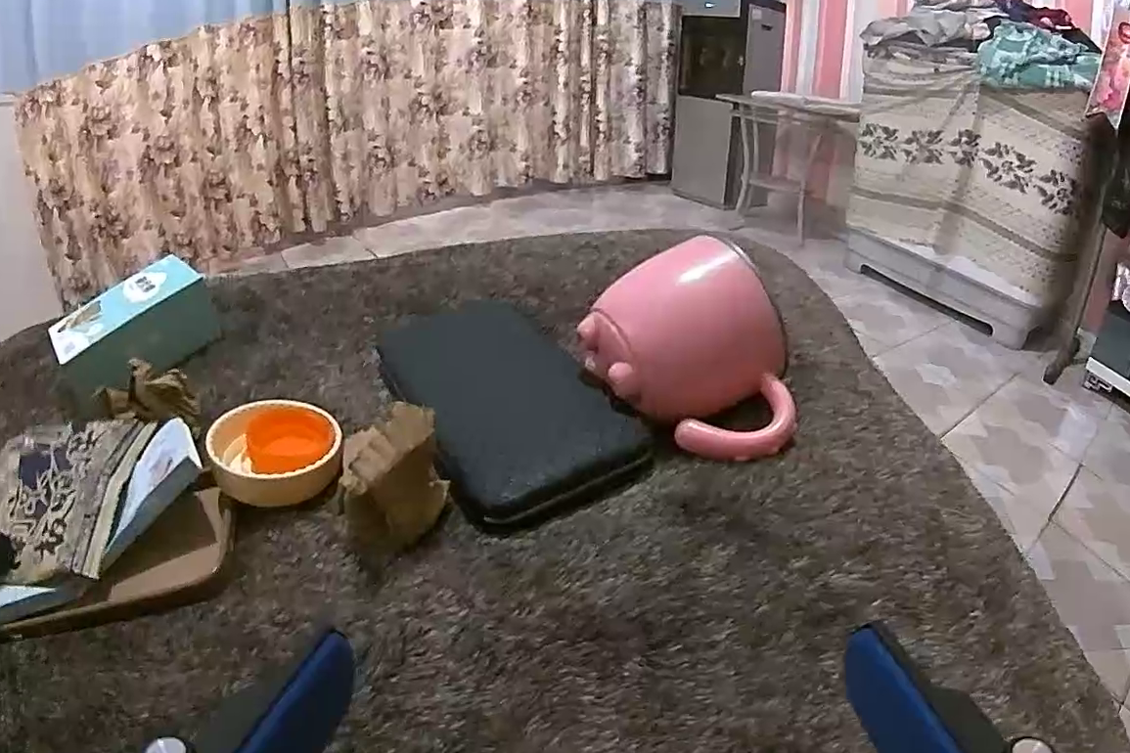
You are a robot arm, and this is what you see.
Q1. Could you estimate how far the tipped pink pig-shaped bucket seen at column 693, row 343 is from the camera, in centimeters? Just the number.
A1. 24.1

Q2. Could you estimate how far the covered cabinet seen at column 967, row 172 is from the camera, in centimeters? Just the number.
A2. 142.5

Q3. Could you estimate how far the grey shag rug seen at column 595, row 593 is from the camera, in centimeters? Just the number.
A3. 19.7

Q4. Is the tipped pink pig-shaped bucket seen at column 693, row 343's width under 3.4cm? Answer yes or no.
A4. no

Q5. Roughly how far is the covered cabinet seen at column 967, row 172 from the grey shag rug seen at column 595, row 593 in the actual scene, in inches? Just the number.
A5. 74.3

